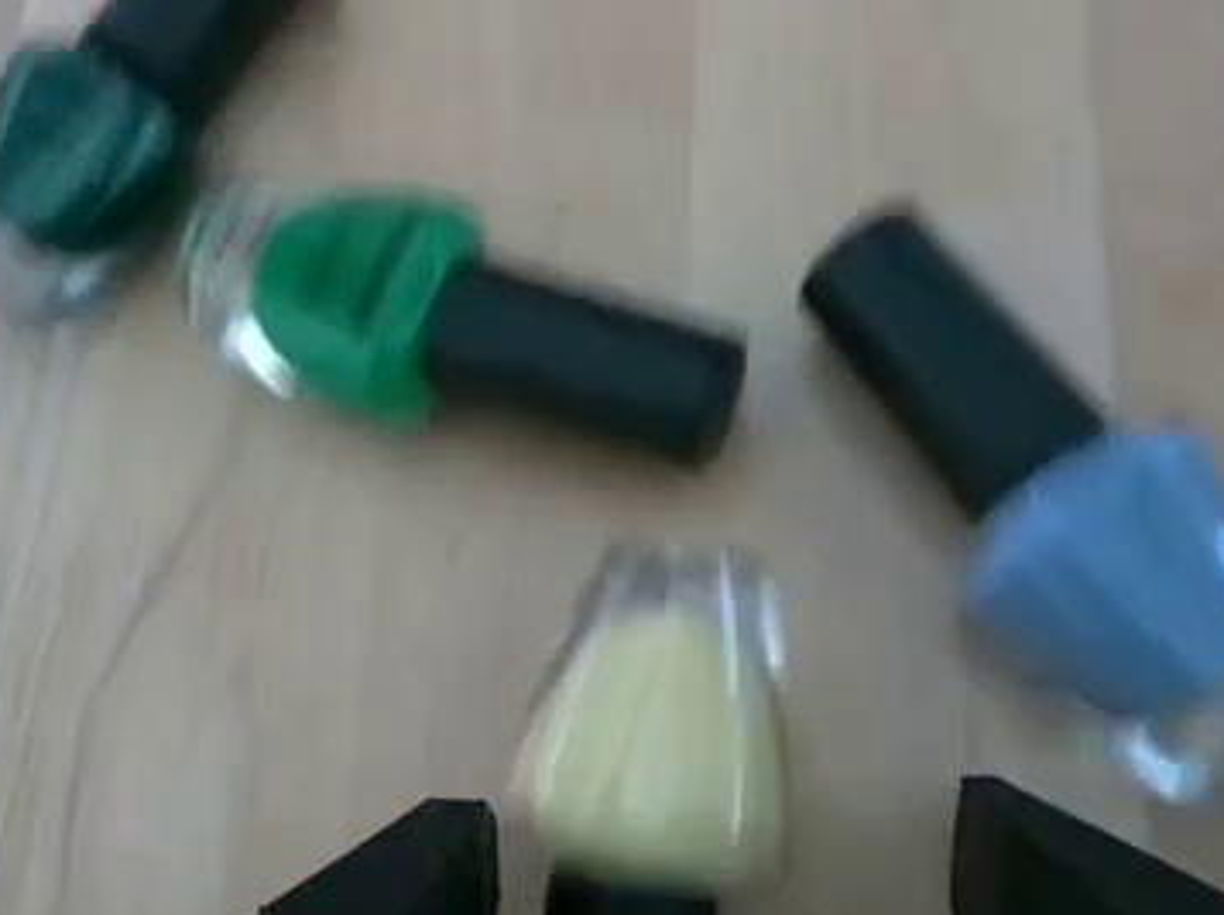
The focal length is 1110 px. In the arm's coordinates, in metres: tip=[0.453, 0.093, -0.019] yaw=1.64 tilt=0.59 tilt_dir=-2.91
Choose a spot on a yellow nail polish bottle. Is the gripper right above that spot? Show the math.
Yellow nail polish bottle: pixel (646, 731)
Where the gripper would land: (722, 817)
Gap right in the image ~ -0.006 m
Gap up in the image ~ 0.006 m
Image right, in the arm's axes = (cos(yaw), sin(yaw)) = (cos(1.64), sin(1.64)) = (-0.069, 0.998)
Image up, in the arm's axes = (-sin(yaw), cos(yaw)) = (-0.998, -0.069)
Move = gap right * image right + gap up * image up = -0.006 * (-0.069, 0.998) + 0.006 * (-0.998, -0.069) = (-0.006, -0.006) m
Goal = tip + move = (0.453, 0.093) + (-0.006, -0.006) = (0.447, 0.087) m
Length of the move = sqrt((-0.006)**2 + (-0.006)**2) = 0.008 m
Lined up (within 0.02 m)? 0.008 < 0.02, so yes
